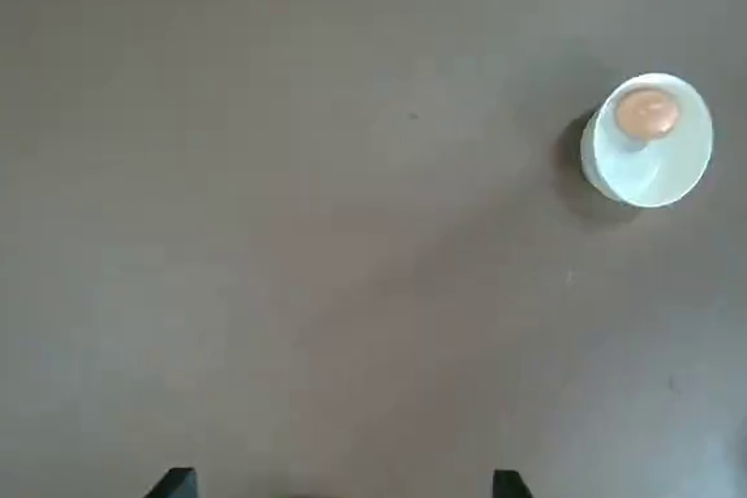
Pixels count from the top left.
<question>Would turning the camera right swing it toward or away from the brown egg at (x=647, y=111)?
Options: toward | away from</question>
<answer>toward</answer>
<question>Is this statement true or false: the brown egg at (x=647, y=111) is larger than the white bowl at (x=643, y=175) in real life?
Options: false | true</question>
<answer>false</answer>
